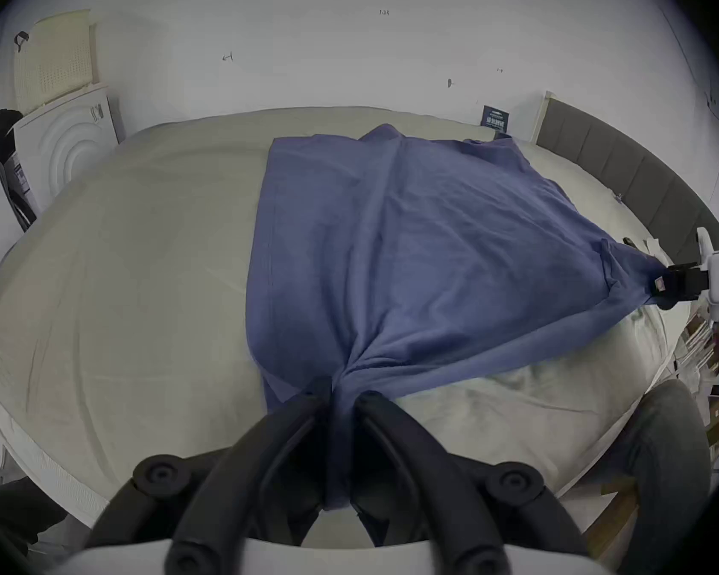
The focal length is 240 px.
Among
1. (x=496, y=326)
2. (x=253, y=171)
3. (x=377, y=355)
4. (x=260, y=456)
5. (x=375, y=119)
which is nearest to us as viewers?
(x=260, y=456)

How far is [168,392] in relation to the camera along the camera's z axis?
4.54 inches

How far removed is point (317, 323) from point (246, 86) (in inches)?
44.51

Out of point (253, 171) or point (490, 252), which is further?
point (253, 171)

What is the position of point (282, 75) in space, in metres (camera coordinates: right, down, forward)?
(-0.304, -0.884, 0.715)

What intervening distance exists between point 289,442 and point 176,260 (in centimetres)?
20.8

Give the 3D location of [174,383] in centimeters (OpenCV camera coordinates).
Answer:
(-12.0, 6.5, 12.0)

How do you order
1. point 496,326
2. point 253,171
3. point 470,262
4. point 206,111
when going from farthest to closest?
point 206,111
point 253,171
point 470,262
point 496,326

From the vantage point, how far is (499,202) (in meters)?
0.283

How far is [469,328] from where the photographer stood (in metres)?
0.161

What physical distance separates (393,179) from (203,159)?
1.114ft

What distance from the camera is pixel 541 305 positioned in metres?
0.181

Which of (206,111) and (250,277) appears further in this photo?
(206,111)

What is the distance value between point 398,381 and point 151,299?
0.669 ft

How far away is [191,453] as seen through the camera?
0.316ft

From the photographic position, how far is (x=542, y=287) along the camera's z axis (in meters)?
0.194

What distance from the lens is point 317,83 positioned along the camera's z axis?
0.770m

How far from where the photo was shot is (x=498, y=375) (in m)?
0.149

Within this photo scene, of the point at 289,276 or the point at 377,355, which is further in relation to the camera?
the point at 289,276

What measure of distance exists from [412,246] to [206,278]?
0.583 ft

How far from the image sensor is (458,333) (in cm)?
15.8

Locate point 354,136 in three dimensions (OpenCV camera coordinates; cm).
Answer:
(-0.7, -31.2, 44.0)

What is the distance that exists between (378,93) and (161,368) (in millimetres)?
1179
